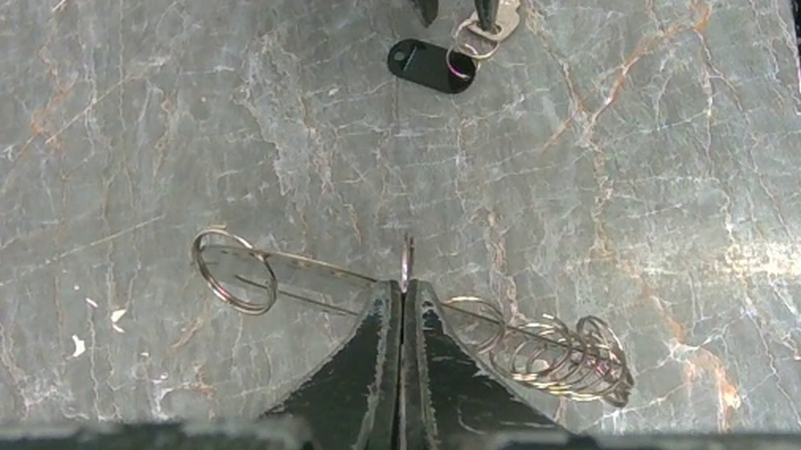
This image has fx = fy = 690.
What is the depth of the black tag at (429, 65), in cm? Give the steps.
Actual size ≈ 4.6 cm
Endpoints: (390, 54), (474, 78)
Size in the image = √((474 - 390)² + (78 - 54)²) = 87 px
Distance from the camera = focal length · actual size / size in the image = 690 · 4.6 / 87 = 36.5 cm
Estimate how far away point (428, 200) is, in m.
0.329
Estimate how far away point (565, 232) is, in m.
0.311
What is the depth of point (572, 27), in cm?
34.0
